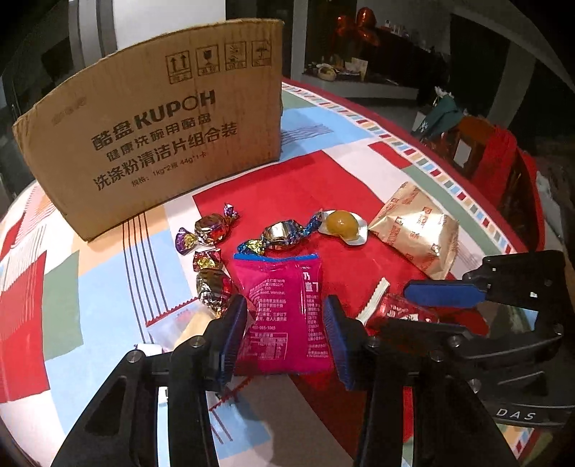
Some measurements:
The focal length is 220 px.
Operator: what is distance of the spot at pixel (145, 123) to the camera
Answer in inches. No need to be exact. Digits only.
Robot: 5
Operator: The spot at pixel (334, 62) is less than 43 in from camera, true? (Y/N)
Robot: N.
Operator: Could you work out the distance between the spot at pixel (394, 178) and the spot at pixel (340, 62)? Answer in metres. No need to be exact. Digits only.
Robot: 2.59
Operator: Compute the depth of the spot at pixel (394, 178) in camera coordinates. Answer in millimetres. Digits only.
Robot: 224
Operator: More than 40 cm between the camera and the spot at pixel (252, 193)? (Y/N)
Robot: N.
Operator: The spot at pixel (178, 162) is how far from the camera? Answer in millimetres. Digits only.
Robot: 166
